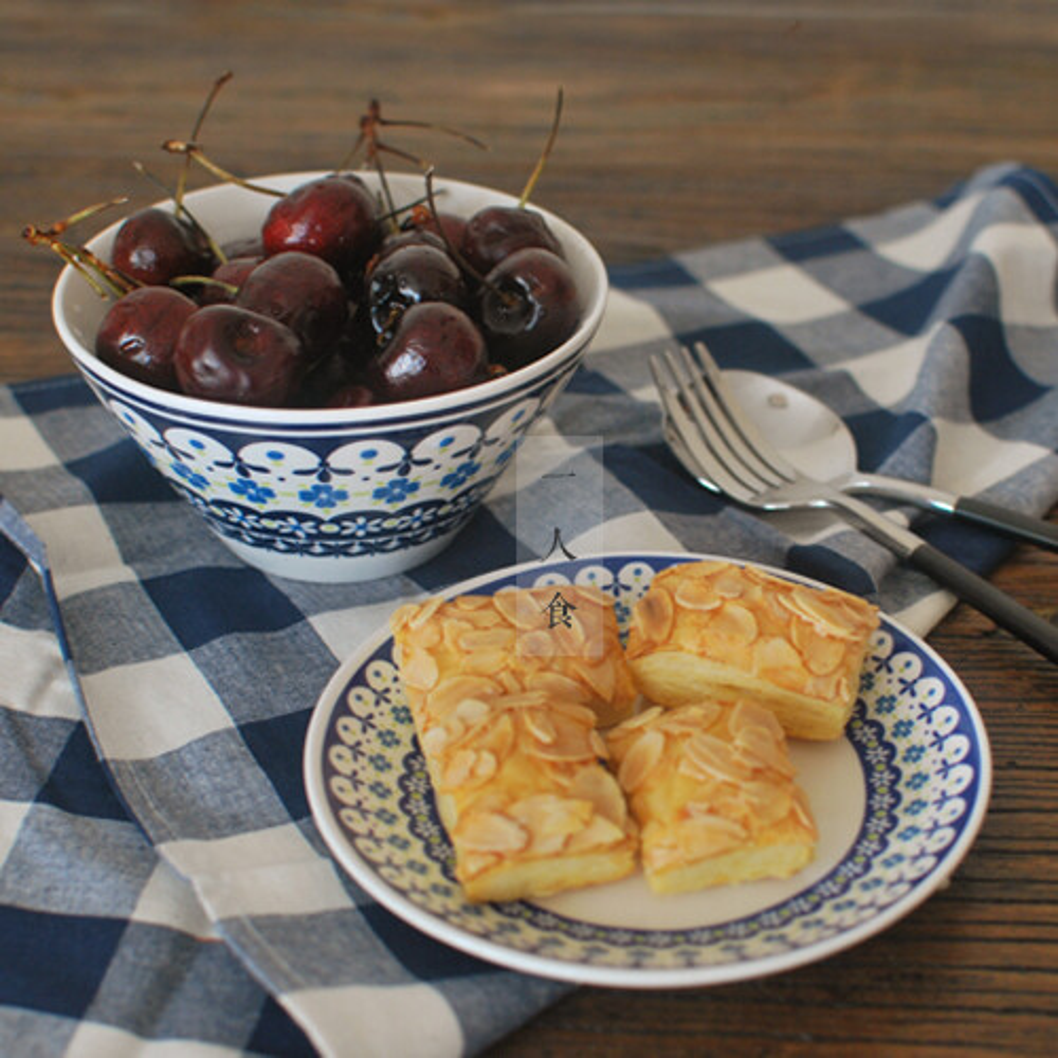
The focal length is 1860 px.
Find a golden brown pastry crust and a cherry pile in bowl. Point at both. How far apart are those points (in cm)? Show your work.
Golden brown pastry crust: pixel (519, 739), depth ≈ 39.6 cm
Cherry pile in bowl: pixel (337, 299), depth ≈ 45.6 cm
Gap in the image plane ≈ 11.1 cm
Depth gap = 45.6 - 39.6 = 6.0 cm
Distance = √(gap in the image plane² + depth gap²) = √(11.1² + 6.0²) = 12.6 cm
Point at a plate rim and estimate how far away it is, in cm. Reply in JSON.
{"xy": [602, 970], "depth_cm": 36.0}
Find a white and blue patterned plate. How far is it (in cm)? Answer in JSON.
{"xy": [635, 929], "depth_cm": 38.1}
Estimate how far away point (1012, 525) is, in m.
0.501
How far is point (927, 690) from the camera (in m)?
0.430
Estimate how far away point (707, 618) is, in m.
0.432
